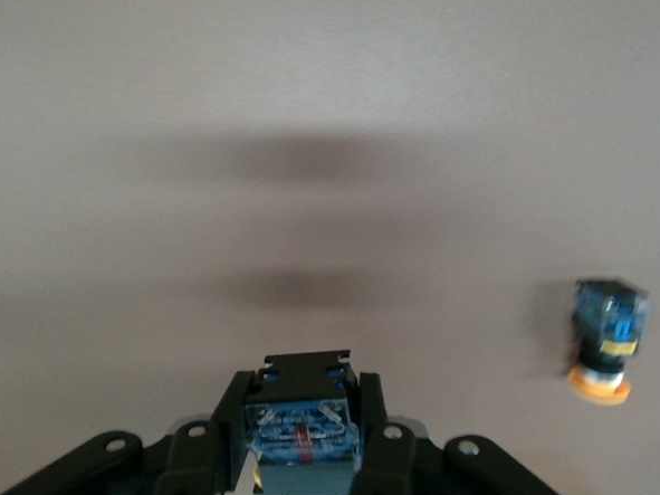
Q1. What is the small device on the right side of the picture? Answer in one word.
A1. Servo

Q2. From the camera, how far is the point located at (600, 387)? Write numbers in words.
A2. two hundred ninety-nine millimetres

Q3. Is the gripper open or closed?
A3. It looks wide open

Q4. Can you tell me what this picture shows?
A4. A black robot gripper with a see-through blue motor housing is at the bottom of the view, over a plain grey surface where a small blue and black device with an orange end sits at the right.

